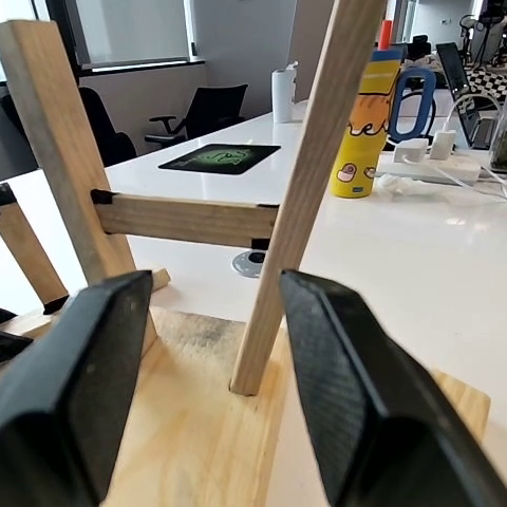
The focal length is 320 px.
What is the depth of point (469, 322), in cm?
27.4
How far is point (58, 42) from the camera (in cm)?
18.1
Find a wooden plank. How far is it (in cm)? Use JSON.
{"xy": [230, 224], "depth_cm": 18.1}
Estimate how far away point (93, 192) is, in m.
0.200
